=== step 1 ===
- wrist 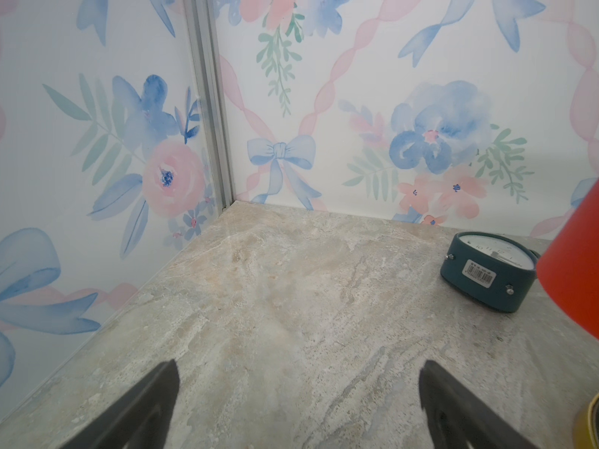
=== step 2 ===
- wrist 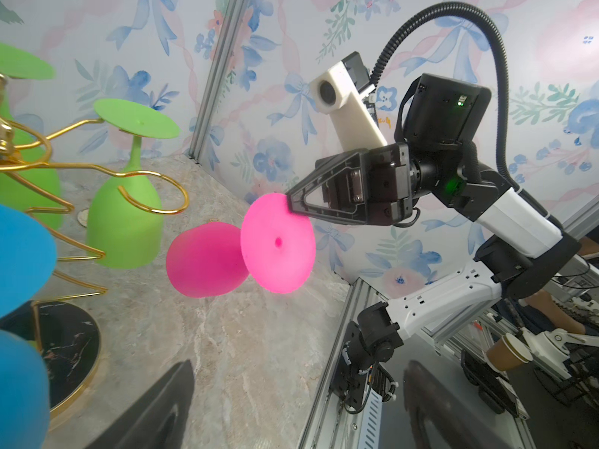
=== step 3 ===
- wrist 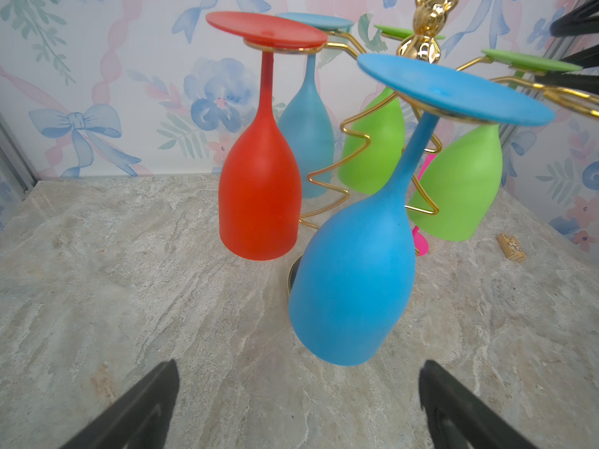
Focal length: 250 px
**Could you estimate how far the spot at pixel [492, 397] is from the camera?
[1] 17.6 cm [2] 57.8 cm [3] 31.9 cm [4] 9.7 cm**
3

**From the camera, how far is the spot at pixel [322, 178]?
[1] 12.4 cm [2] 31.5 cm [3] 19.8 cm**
2

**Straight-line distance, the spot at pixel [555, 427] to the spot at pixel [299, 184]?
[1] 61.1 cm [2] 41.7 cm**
2

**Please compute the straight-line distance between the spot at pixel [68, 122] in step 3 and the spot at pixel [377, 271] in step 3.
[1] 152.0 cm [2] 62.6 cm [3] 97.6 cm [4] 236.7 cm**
2

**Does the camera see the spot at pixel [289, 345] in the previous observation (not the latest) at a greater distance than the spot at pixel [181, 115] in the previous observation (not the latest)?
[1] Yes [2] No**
2

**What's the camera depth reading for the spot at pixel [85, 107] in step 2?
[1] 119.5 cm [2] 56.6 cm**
2

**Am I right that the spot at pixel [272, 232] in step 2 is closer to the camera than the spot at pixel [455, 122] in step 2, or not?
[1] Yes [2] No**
1

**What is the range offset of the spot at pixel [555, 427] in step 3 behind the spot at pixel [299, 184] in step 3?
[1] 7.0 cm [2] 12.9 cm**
1

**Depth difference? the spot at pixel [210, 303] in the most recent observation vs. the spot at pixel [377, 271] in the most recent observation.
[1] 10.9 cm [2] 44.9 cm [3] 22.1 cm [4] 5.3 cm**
3

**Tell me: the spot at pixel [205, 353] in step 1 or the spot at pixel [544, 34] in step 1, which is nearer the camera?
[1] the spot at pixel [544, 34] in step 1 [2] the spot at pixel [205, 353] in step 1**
2

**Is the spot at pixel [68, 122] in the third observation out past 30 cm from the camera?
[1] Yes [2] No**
1

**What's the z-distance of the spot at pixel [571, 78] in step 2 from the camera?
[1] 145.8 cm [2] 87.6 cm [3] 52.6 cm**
3

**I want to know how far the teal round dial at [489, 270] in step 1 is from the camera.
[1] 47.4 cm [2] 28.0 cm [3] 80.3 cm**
2

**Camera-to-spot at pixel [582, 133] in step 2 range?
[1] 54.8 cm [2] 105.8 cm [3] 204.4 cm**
1

